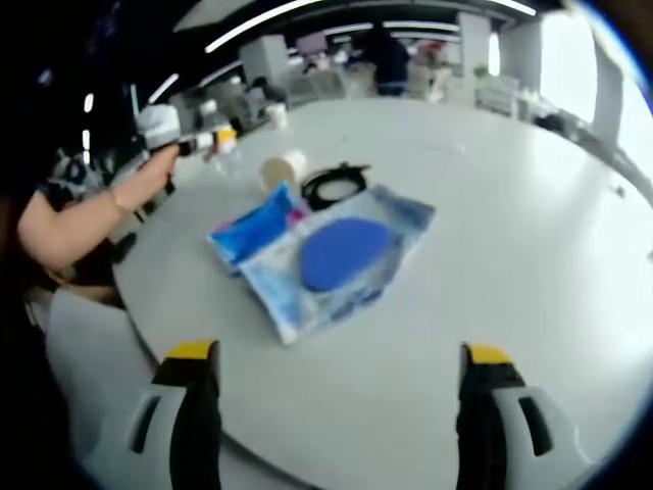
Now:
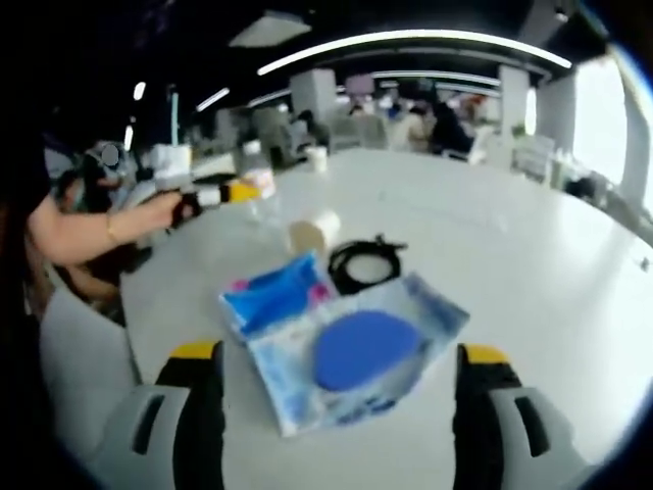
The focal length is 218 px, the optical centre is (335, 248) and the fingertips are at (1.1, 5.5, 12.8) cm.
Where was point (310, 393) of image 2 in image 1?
[302, 296]
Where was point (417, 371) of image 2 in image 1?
[396, 261]
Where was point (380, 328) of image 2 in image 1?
[355, 231]
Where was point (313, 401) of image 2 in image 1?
[306, 302]
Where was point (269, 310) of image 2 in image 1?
[254, 239]
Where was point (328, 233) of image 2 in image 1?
[296, 167]
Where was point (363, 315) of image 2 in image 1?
[338, 224]
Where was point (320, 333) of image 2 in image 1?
[302, 245]
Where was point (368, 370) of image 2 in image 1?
[350, 267]
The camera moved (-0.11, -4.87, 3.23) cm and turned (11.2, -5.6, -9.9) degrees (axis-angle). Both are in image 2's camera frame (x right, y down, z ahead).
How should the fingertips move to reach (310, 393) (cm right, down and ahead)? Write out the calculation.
In image 1: (302, 296)
Lens distortion: too large to triangulate
Estimated depth ≈ 16.3 cm
Right of the camera ≈ -2.2 cm
Down from the camera ≈ 13.0 cm
From the fingertips = (right, down, depth) - fingertips = (-2.2, 13.0, 16.3) - (1.1, 5.5, 12.8) = (-3.3, 7.5, 3.5) cm
Between the fingers? no
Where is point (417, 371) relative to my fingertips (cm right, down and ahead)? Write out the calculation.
In image 1: (396, 261)
Lens distortion: too large to triangulate
Estimated depth ≈ 16.8 cm
Right of the camera ≈ 7.6 cm
Down from the camera ≈ 11.3 cm
From the fingertips = (right, down, depth) - fingertips = (7.6, 11.3, 16.8) - (1.1, 5.5, 12.8) = (6.5, 5.8, 4.0) cm
Between the fingers? no
